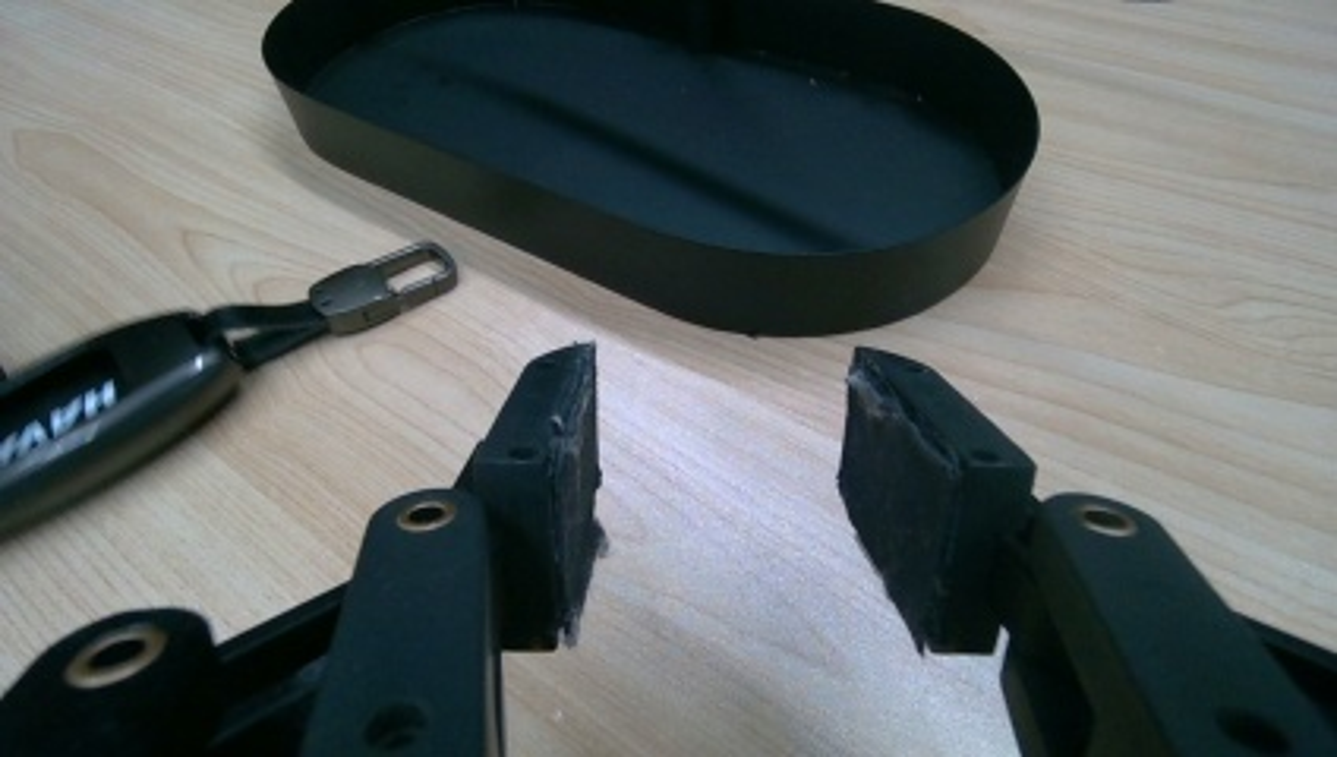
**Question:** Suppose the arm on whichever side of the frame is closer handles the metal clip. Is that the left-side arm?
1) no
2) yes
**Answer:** 2)

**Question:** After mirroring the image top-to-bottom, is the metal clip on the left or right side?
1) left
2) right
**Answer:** 1)

